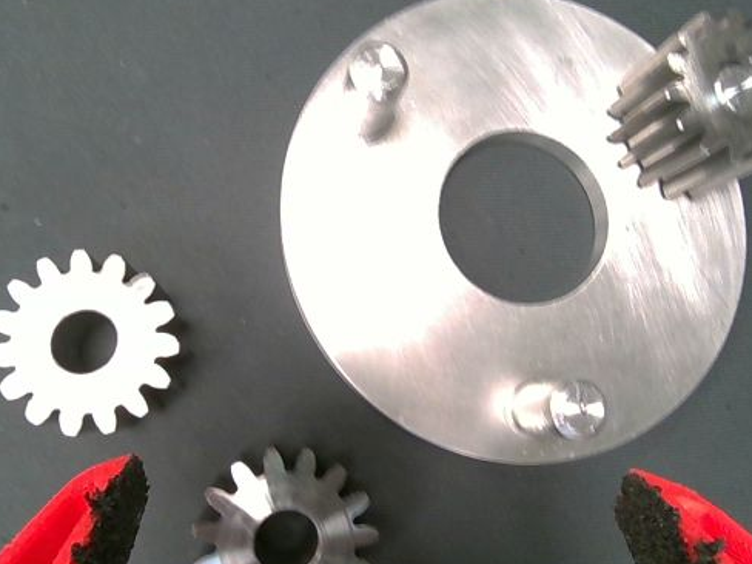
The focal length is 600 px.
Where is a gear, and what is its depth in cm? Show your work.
Location: (82, 290)
Endpoints: (0, 342), (177, 342)
Size in the image = 177 - 0 = 177 px
True size: about 3.9 cm
Depth = focal length * true size / size in the image = 600 * 3.9 / 177 = 13.2 cm
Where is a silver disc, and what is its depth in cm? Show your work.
Location: (524, 63)
Endpoints: (378, 24), (635, 435)
Size in the image = sqrt((635 - 378)^2 + (435 - 24)^2) = 485 px
True size: about 13.5 cm
Depth = focal length * true size / size in the image = 600 * 13.5 / 485 = 16.7 cm
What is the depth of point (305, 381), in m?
0.162
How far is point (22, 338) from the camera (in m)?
0.133
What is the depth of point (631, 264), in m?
0.169
